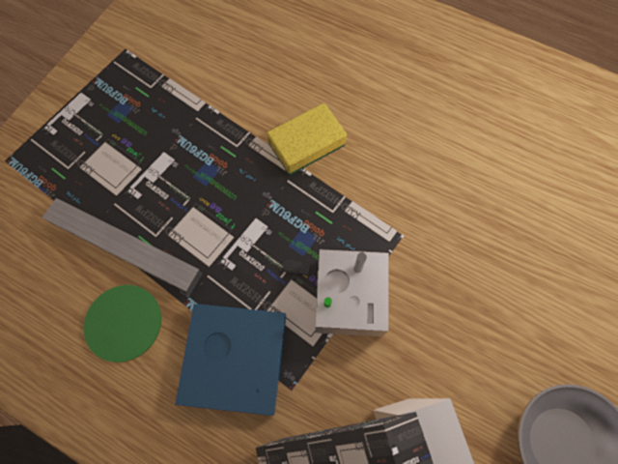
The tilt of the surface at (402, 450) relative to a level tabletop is 32 deg.
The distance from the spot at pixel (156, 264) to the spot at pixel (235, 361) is 15.2 centimetres.
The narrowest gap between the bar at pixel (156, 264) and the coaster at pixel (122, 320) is 1.9 centimetres.
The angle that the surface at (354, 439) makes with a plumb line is 32 deg.
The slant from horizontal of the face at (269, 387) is 0 deg.
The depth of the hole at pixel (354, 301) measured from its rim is 0.3 centimetres.
